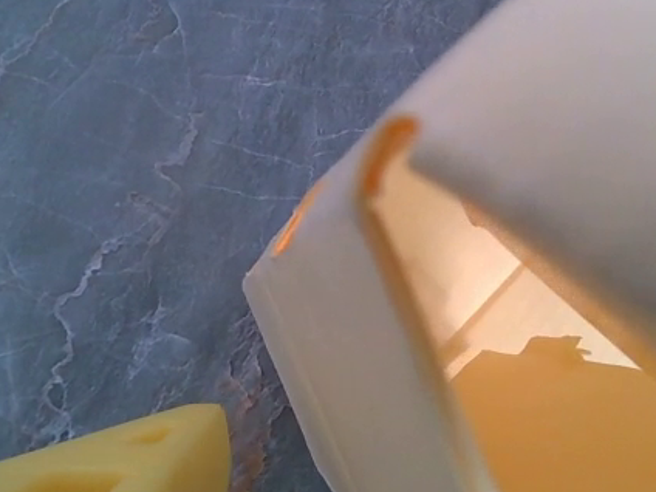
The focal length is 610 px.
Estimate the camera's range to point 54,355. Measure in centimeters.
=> Around 12.5 cm.
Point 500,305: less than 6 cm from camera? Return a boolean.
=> False
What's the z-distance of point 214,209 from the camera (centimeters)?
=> Around 13.3 cm.
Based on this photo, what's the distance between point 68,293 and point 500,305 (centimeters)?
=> Around 9.1 cm.
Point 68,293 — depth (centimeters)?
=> Around 12.8 cm.
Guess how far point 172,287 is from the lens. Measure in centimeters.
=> Around 13.0 cm.
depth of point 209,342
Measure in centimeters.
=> Around 12.8 cm.
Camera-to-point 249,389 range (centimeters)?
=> Around 12.8 cm.
